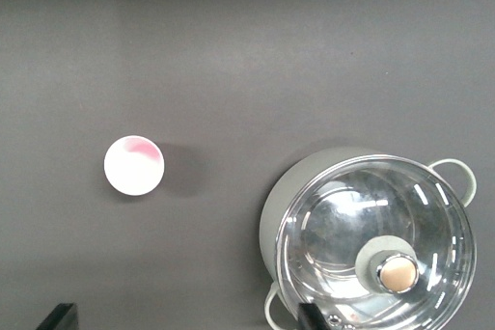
[request] would the pink cup be more than 30 mm across
Yes or no?
[reply] Yes.
[request] How far from the camera would you say the round knob is? (Unit: mm) Use a full sentence.
[reply] Seen from the camera, the round knob lies at a depth of 387 mm.
[request] Work out how far the grey pot at pixel [279, 233] is from the round knob at pixel [398, 271]. (Unit: mm) Use a full sentence.
[reply] The distance of the grey pot from the round knob is about 131 mm.
[request] How wide is the round knob where the fingers would close on it? (Unit: mm) Use a full sentence.
[reply] A gripper closing on the round knob needs an opening of about 39 mm.
[request] What is the distance between the camera and the grey pot? (Unit: mm) Tell me briefly.
[reply] The camera depth at the grey pot is 445 mm.
